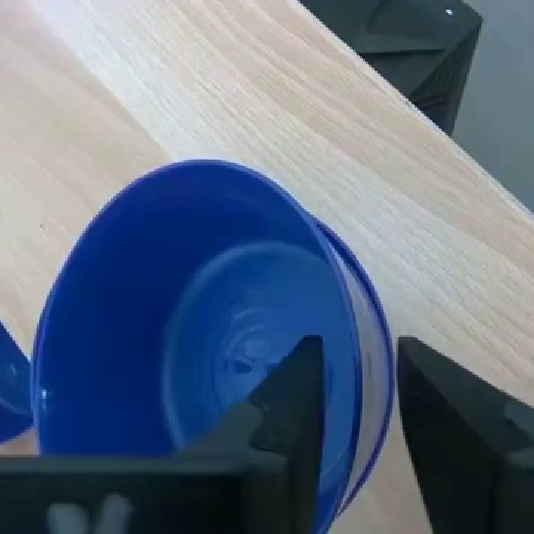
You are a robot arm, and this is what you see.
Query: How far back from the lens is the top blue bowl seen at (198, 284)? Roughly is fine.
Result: 18 cm.
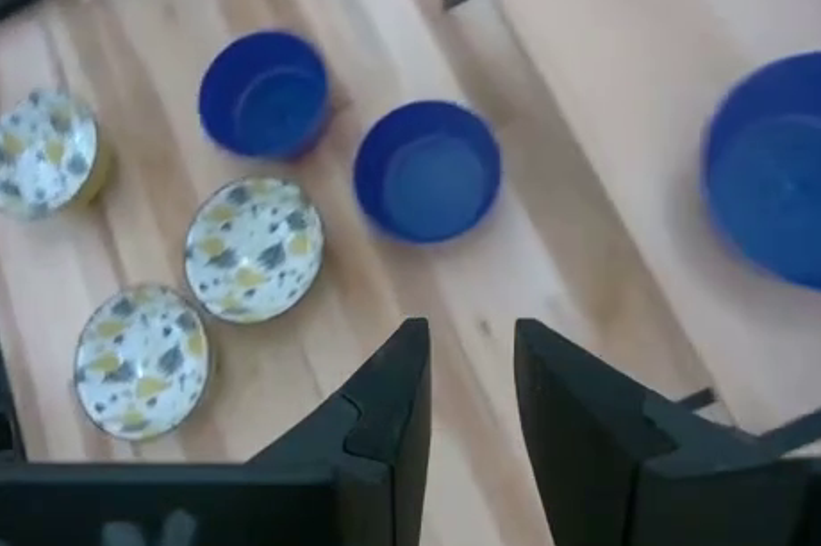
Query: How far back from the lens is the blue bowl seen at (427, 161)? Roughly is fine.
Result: 51 cm.
